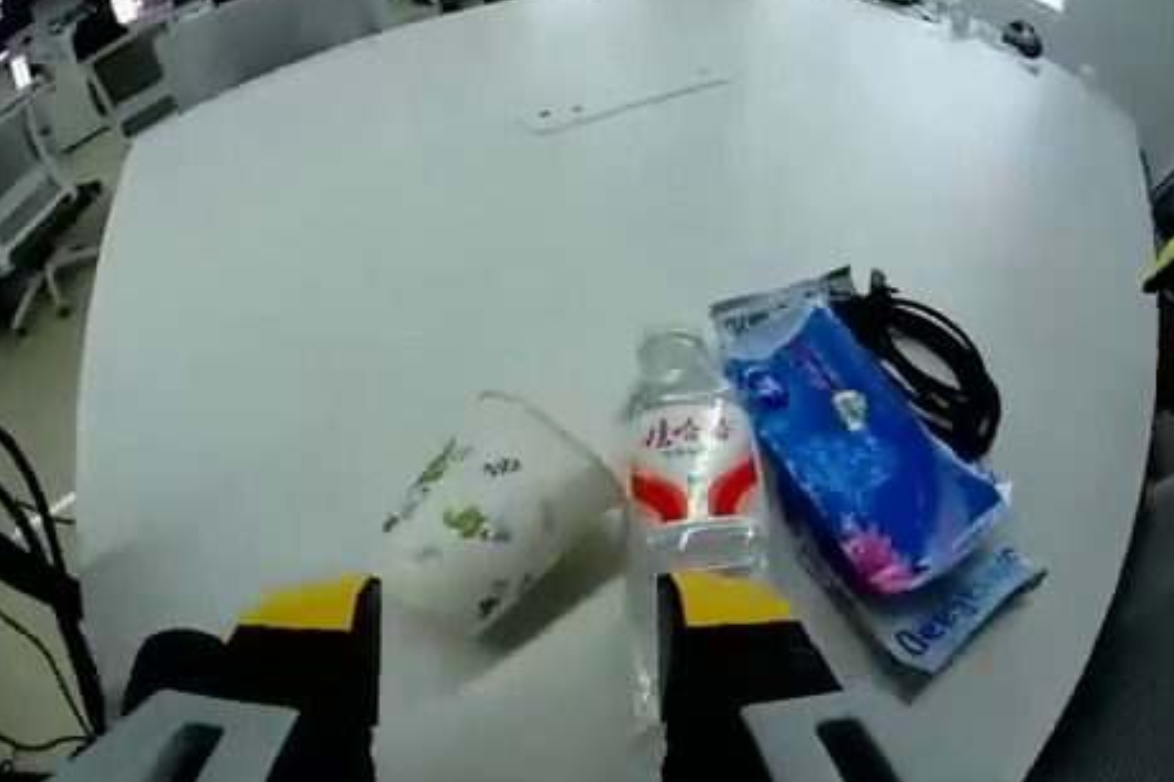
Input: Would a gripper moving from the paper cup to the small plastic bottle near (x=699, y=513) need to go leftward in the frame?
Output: No.
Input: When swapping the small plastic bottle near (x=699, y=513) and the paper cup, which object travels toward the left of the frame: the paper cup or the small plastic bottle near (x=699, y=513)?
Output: The small plastic bottle.
